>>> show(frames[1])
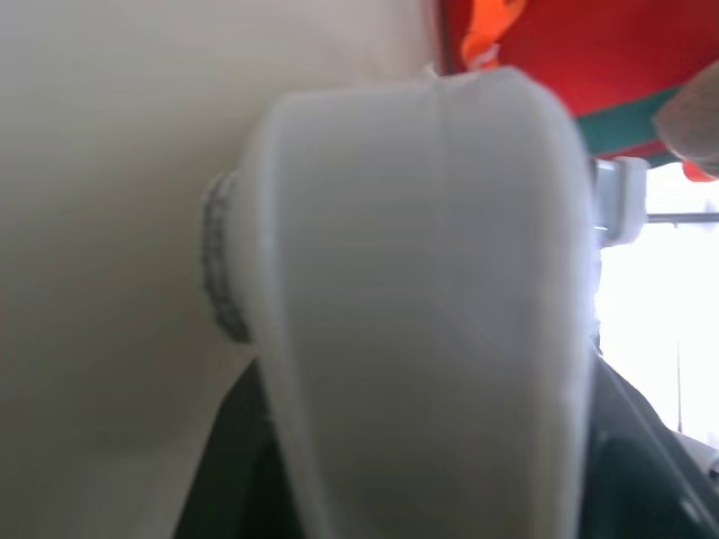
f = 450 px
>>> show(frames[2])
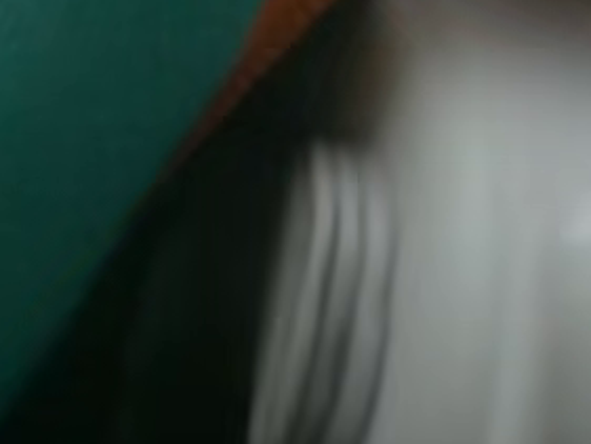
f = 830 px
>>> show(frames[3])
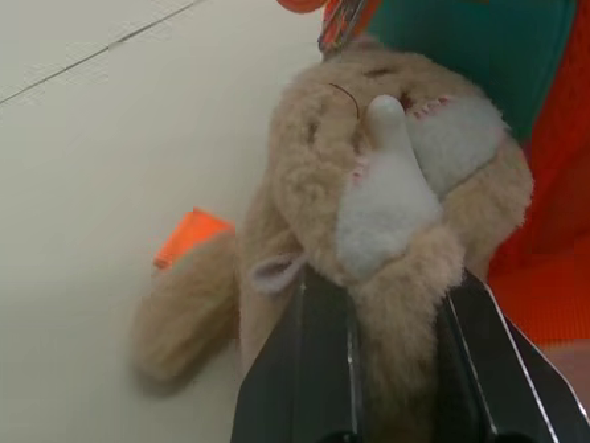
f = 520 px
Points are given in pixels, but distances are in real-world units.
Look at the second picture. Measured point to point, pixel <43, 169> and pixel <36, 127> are 0.004 m apart.
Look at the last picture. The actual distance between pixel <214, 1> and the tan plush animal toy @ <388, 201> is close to 0.232 m.
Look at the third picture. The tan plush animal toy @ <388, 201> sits 0.081 m from the camera.
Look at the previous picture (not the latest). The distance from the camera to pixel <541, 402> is 0.076 m.
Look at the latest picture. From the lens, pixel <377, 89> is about 0.098 m away.
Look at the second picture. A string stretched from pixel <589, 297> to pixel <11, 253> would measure 0.051 m.
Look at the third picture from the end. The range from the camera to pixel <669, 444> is 0.064 m.
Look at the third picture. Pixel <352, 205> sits 0.082 m from the camera.
